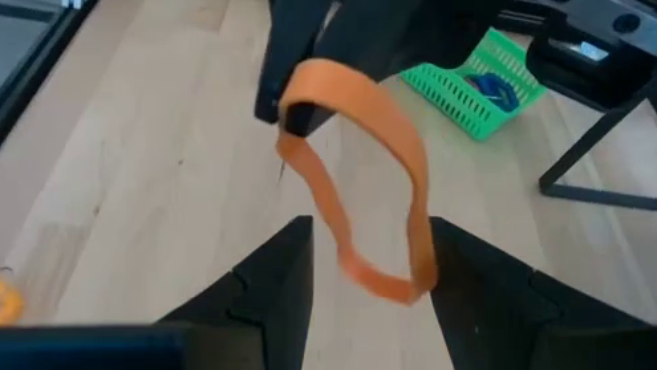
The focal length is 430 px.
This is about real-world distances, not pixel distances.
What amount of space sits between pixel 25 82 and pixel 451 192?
408 mm

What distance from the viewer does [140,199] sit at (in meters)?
0.349

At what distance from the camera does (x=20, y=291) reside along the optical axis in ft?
0.968

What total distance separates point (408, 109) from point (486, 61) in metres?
0.125

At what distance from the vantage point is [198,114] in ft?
1.343

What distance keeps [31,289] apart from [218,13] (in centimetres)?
35.1

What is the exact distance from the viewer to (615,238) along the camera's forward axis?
0.408m

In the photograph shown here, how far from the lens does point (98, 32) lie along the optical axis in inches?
17.81

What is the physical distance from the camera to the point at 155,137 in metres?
0.386

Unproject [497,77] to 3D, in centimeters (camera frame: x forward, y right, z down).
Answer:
(48.5, 19.3, -12.3)

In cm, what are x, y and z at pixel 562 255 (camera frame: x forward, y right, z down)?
(38.6, 21.0, 6.3)

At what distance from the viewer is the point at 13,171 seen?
34.5 cm

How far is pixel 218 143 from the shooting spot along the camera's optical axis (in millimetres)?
393

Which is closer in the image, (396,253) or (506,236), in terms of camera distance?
(396,253)

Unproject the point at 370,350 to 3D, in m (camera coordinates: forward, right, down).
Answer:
(0.311, 0.030, 0.117)

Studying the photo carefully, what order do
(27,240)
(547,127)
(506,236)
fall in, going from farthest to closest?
(547,127), (506,236), (27,240)

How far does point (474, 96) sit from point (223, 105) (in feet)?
0.809

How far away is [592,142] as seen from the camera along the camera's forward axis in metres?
0.357

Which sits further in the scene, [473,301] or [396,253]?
[396,253]

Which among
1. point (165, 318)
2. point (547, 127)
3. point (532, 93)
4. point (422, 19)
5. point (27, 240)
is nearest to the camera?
point (165, 318)

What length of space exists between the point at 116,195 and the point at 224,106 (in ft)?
0.433

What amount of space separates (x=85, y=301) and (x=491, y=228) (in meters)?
0.329

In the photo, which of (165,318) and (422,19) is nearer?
(165,318)
